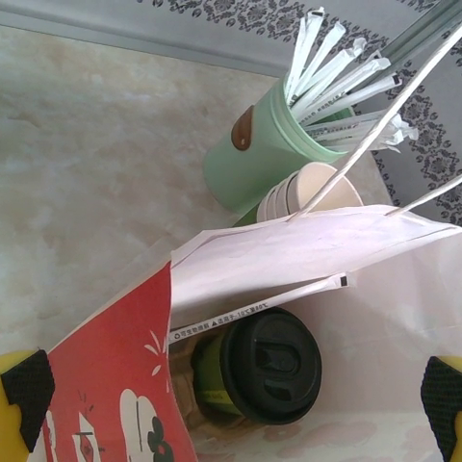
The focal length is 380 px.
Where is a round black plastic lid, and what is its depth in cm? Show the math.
Location: (271, 361)
Edges: (252, 316), (291, 421)
Apparent size = √((291 - 252)² + (421 - 316)²) = 112 px
Real size ≈ 8.0 cm
Distance from the camera = focal length × real size / apparent size = 380 × 8.0 / 112 = 27.1 cm
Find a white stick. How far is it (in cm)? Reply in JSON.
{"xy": [335, 281], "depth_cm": 30.0}
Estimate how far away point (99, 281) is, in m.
0.358
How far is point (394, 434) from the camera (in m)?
0.261
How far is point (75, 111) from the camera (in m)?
0.407
